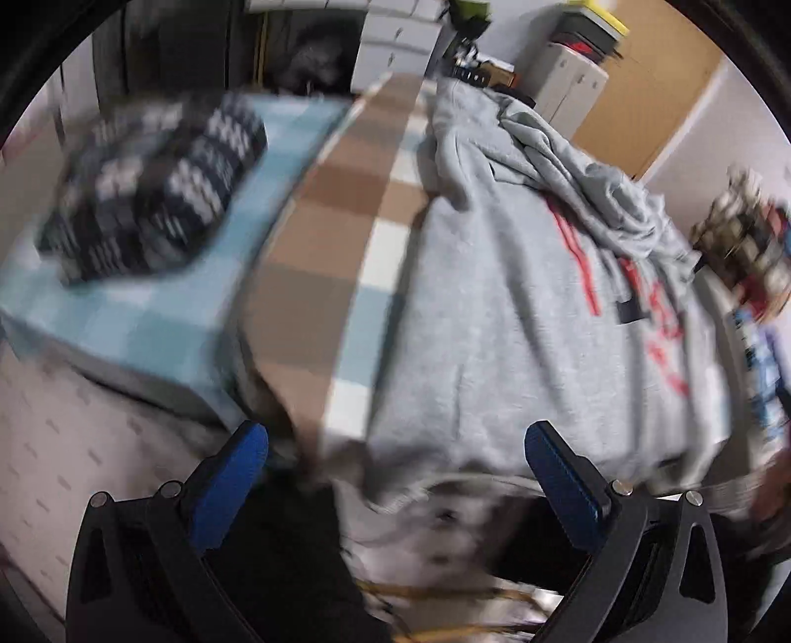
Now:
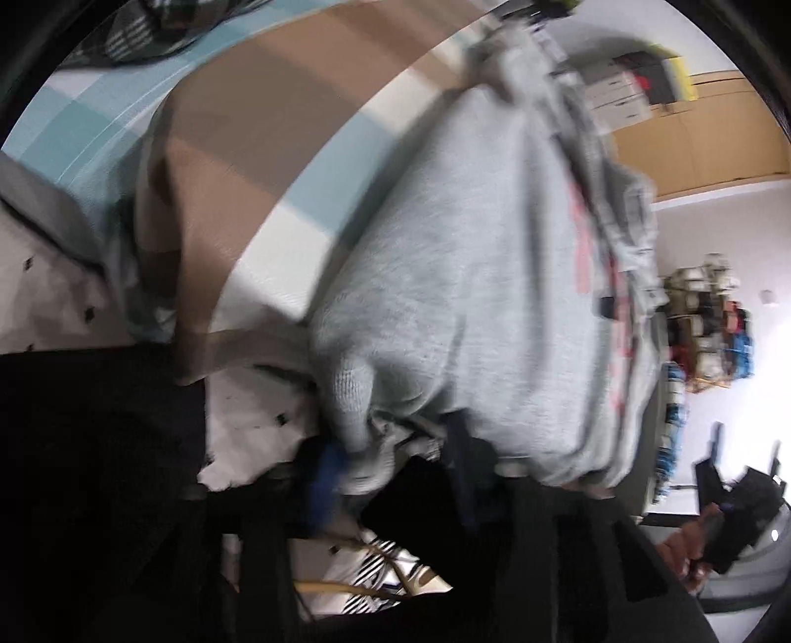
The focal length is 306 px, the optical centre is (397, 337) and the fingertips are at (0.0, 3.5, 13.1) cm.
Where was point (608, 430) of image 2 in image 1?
[673, 416]
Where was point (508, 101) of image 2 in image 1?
[461, 206]
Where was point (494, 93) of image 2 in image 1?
[448, 203]
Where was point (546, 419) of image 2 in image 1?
[583, 439]
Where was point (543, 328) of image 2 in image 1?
[549, 376]
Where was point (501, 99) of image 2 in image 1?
[454, 208]
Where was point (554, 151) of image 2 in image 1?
[530, 195]
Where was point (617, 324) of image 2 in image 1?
[650, 317]
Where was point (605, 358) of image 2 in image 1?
[639, 360]
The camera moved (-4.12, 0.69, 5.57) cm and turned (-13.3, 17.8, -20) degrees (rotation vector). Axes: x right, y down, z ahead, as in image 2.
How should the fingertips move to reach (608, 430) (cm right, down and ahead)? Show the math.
Same point in image 1: (673, 416)
Lens distortion: too large to triangulate
Estimated depth ≈ 21.9 cm
Right of the camera ≈ 19.1 cm
Down from the camera ≈ 8.4 cm
Offset = (right, down, depth) - fingertips = (19.1, 8.4, 21.9) - (0.0, 3.5, 13.1) = (19.1, 4.9, 8.8) cm
Would the fingertips close on that exact spot? no
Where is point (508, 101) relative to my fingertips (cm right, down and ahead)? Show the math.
Same point in image 1: (461, 206)
Lens distortion: too large to triangulate
Estimated depth ≈ 13.6 cm
Right of the camera ≈ 6.8 cm
Down from the camera ≈ -14.5 cm
Offset = (right, down, depth) - fingertips = (6.8, -14.5, 13.6) - (0.0, 3.5, 13.1) = (6.8, -18.0, 0.5) cm
Would the fingertips close on that exact spot? no
